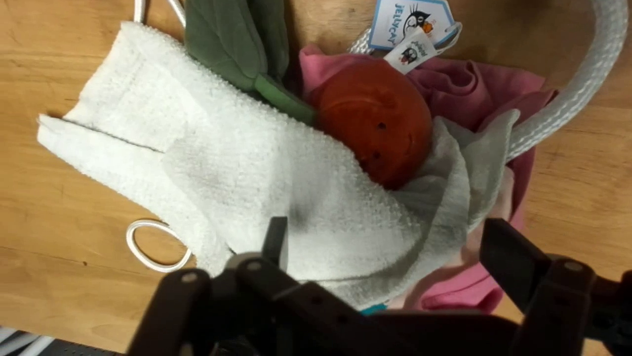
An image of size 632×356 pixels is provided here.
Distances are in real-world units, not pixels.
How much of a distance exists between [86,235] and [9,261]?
136 mm

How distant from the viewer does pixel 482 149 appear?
18.4cm

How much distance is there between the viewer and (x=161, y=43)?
23.8cm

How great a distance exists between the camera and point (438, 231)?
6.39 inches

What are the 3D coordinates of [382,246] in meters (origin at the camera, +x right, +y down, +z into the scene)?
(0.031, 0.031, 0.170)

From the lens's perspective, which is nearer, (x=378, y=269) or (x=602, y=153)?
(x=378, y=269)

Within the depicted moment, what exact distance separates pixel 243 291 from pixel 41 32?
30.0 centimetres

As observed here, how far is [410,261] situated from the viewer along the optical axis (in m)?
0.17

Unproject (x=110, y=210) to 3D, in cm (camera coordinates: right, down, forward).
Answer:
(-20.5, 3.0, 35.8)

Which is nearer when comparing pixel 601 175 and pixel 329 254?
pixel 329 254

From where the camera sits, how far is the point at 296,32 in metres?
0.25

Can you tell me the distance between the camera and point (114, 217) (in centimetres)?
36.2

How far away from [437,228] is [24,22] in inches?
13.35

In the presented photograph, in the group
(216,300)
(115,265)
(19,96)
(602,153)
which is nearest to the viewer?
(216,300)

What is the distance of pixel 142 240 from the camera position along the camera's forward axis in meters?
0.37

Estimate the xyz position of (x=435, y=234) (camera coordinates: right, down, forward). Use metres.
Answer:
(0.053, 0.024, 0.162)

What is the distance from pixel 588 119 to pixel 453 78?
3.84 inches

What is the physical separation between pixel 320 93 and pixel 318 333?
0.14 metres

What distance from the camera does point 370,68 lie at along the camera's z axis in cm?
18.9

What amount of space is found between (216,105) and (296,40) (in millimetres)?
82

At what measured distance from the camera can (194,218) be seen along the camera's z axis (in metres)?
0.30

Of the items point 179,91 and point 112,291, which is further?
point 112,291

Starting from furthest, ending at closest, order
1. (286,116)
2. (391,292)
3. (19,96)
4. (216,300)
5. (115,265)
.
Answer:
1. (115,265)
2. (19,96)
3. (286,116)
4. (391,292)
5. (216,300)
